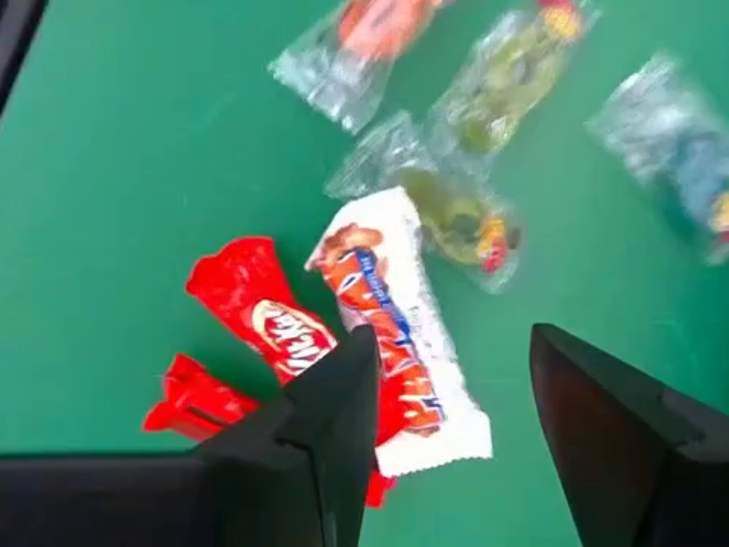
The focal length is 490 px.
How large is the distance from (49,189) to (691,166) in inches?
9.15

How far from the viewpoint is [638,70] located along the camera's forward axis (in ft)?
0.573

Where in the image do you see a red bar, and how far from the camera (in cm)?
[257, 312], 16.5 cm

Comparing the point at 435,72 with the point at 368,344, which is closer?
the point at 368,344

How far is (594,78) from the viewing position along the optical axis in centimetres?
17.5

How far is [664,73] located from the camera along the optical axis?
175mm

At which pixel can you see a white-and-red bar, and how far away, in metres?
(395,327), 0.162 metres

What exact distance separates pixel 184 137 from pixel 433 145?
8.8 centimetres

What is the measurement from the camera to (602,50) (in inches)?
6.86

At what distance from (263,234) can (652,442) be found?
0.147 m

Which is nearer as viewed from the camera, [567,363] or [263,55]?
[567,363]

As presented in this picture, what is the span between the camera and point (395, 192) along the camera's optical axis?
0.547ft

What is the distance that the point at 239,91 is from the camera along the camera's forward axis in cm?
17.6

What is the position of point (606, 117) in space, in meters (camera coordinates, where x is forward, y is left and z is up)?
(0.176, -0.091, 0.058)

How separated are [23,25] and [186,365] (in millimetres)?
127

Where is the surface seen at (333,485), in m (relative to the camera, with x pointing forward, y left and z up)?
(0.066, 0.004, -0.028)

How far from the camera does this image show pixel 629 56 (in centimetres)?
17.4

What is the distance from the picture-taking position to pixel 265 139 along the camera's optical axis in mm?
178

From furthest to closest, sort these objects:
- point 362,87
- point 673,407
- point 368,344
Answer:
point 362,87 > point 368,344 > point 673,407
